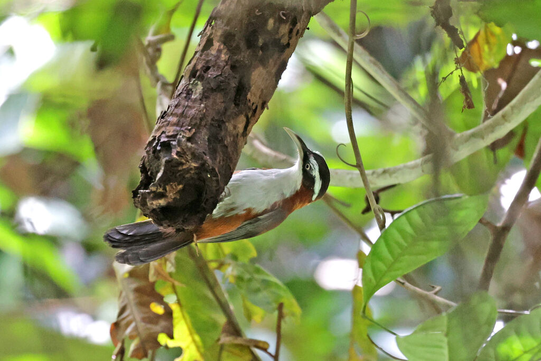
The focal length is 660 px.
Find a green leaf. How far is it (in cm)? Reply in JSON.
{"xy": [420, 238], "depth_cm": 50.4}
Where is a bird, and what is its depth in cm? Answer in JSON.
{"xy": [233, 208], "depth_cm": 60.4}
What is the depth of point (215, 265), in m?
0.682
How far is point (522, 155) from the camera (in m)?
0.628
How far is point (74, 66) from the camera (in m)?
0.603
